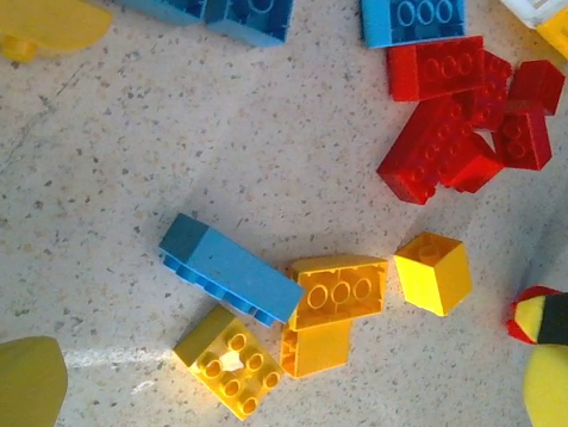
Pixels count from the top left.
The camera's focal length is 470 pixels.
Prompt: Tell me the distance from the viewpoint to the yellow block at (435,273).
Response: 282 millimeters.

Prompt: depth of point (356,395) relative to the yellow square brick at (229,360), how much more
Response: Point (356,395) is farther by 86 millimeters.

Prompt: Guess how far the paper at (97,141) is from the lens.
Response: No paper in view, so I can't say.

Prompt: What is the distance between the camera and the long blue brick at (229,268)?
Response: Around 200 millimeters.

